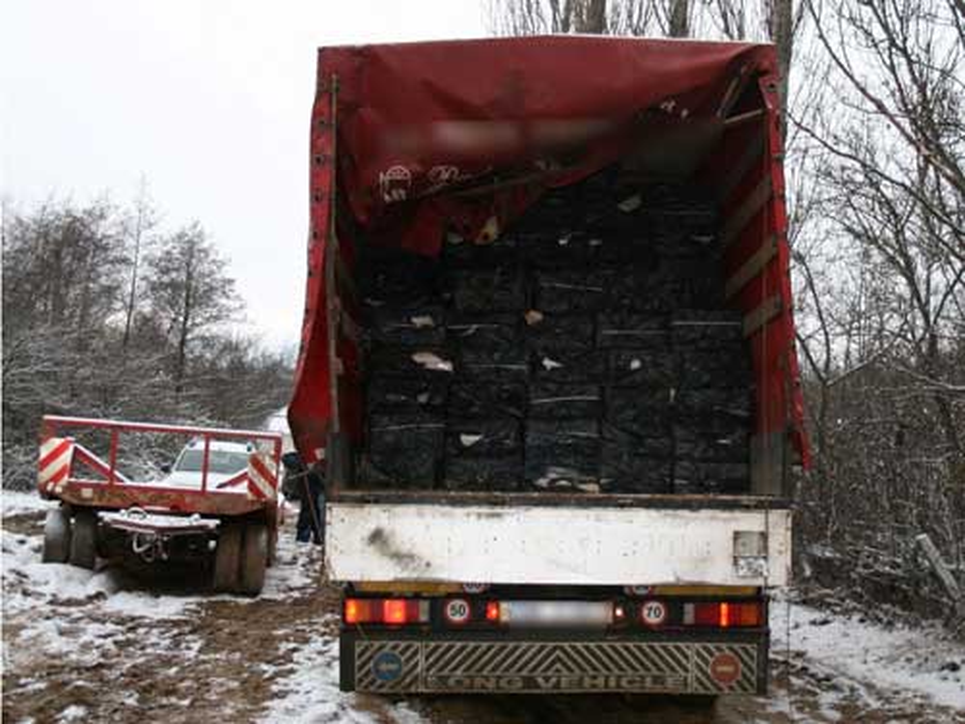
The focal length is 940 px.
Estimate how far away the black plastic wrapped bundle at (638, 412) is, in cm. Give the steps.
Edges: (604, 412), (671, 412)
True size: about 38.4 cm
Size in the image = 671 - 604 = 67 px
Depth = focal length * true size / size in the image = 940 * 38.4 / 67 = 538.7 cm
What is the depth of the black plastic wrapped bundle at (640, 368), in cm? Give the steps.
Edges: (609, 367), (673, 369)
True size: about 37.3 cm
Size in the image = sqrt((673 - 609)^2 + (369 - 367)^2) = 64 px
Depth = focal length * true size / size in the image = 940 * 37.3 / 64 = 547.8 cm
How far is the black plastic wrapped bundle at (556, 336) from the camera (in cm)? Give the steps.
Edges: (529, 337), (595, 337)
True size: about 39.4 cm
Size in the image = 595 - 529 = 66 px
Depth = focal length * true size / size in the image = 940 * 39.4 / 66 = 561.2 cm
